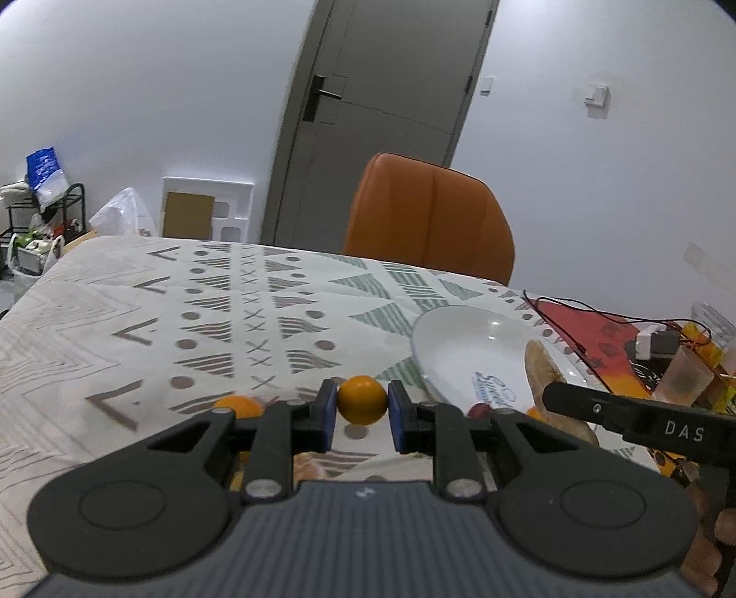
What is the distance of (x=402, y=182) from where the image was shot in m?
0.726

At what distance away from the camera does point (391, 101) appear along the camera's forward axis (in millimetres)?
1446

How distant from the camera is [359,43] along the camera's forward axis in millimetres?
1251

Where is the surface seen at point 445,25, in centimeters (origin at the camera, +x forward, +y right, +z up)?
(126.3, 40.9, 142.8)

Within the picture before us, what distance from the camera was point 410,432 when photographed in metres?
0.097

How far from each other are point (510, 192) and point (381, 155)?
814 millimetres

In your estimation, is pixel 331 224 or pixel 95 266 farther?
pixel 331 224

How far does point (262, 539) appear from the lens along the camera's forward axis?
4.5 cm

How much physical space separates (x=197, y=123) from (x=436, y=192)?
120.5 cm

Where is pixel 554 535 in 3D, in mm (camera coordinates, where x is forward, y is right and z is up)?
(42, 33, -39)

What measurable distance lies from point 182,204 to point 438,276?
1370 mm

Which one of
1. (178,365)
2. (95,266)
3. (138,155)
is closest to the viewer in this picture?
(178,365)

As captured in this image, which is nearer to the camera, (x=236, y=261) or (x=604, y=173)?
(x=236, y=261)

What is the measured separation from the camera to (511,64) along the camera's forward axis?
3.909 ft

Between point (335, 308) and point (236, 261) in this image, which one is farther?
point (236, 261)

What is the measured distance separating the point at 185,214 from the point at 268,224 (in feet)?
1.388

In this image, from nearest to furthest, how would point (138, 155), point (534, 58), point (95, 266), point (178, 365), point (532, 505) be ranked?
point (532, 505), point (178, 365), point (95, 266), point (534, 58), point (138, 155)

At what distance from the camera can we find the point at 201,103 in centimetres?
122.9

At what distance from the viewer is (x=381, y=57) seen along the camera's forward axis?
131.2 centimetres

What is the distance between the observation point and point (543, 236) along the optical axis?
111.0 centimetres

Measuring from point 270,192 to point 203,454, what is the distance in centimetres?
165.0

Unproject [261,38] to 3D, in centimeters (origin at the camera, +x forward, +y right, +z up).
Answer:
(113.3, -46.3, 120.9)

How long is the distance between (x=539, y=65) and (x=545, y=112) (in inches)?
9.97
